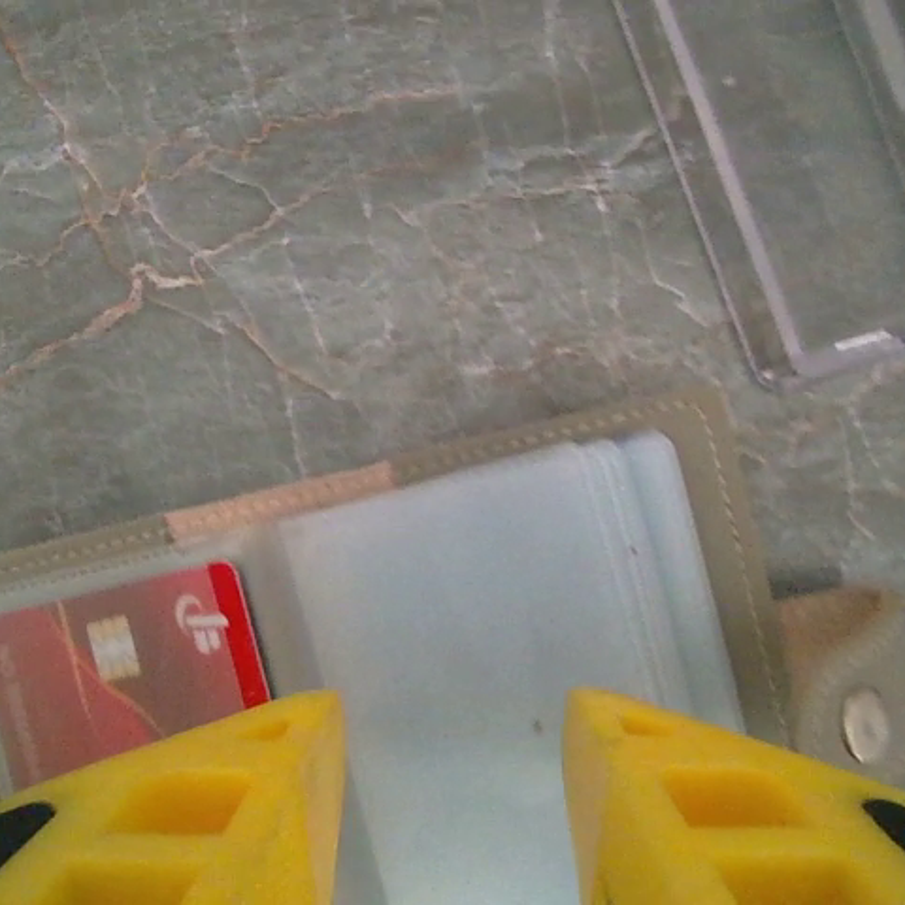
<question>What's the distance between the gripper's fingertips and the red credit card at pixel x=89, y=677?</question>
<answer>7.7 centimeters</answer>
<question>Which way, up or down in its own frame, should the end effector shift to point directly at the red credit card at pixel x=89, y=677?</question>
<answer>down</answer>
